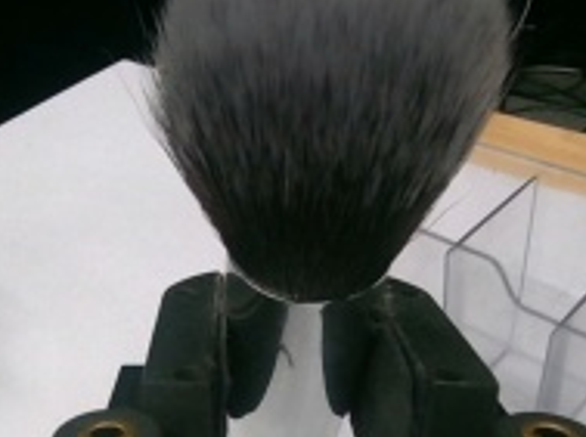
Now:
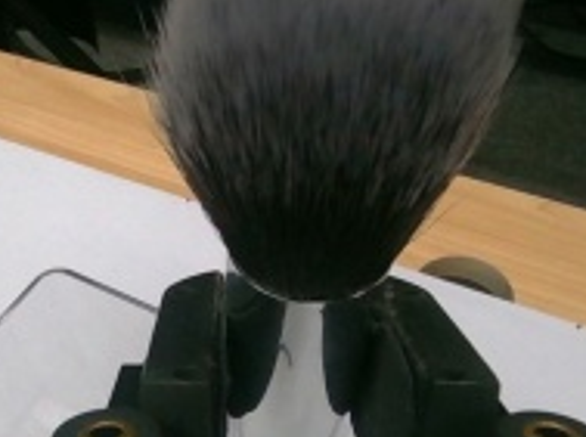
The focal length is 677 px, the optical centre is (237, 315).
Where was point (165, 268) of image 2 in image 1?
[476, 212]
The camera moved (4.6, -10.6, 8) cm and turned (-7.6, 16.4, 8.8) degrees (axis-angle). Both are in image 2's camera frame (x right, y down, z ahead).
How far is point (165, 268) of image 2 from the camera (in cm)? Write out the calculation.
Same point in image 1: (476, 212)
Lens distortion: small
Corrected for the turn = (476, 212) rotated by (7.6, -16.4, -8.8) degrees = (253, 105)
Shift in y = 105 − 268 = -163 px
Pixels from centre = 105 − 315 = -210 px
Depth = (focal length × move down − pixels from centre × move ahead) / shift = (677 × (-10.6) − (-210) × 8) / (-163) = (-7176.2 − (-1680)) / (-163) = -5496.2 / (-163) = 33.7 cm
